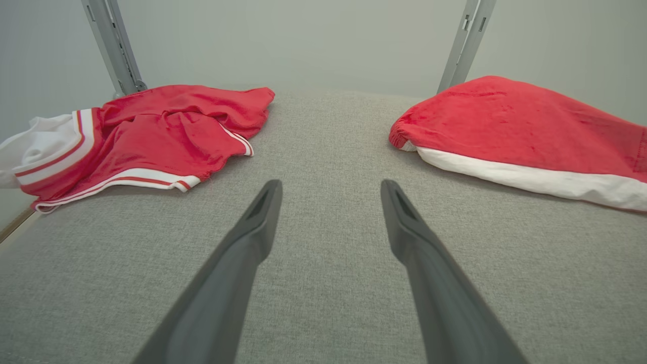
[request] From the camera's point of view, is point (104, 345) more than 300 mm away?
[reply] No
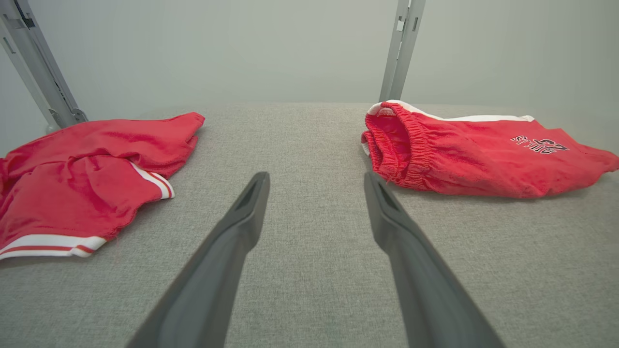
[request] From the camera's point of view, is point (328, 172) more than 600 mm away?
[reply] No
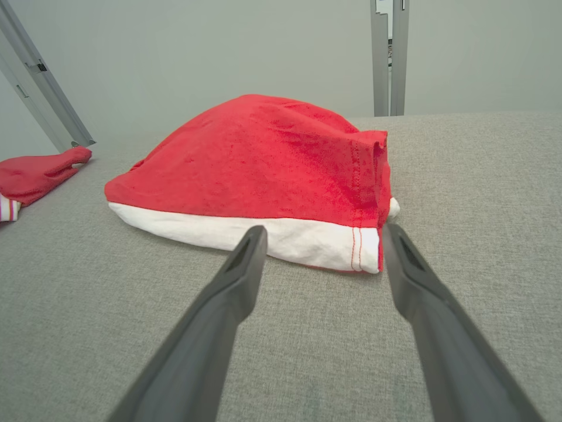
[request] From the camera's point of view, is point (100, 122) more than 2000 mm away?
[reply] No
